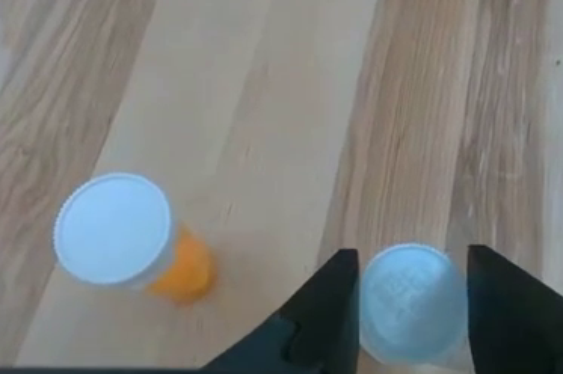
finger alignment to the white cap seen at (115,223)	Left by 0.06 metres, up by 0.01 metres.
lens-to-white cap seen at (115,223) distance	0.11 metres.
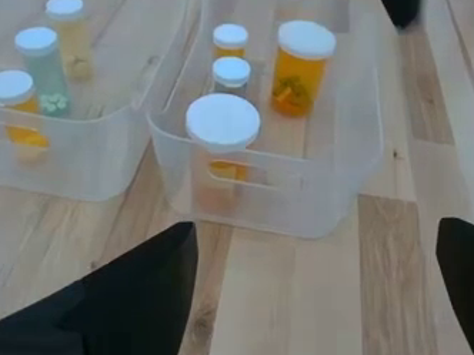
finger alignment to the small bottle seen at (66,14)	Left by 0.16 metres, up by 0.04 metres.
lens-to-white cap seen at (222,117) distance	0.28 metres.
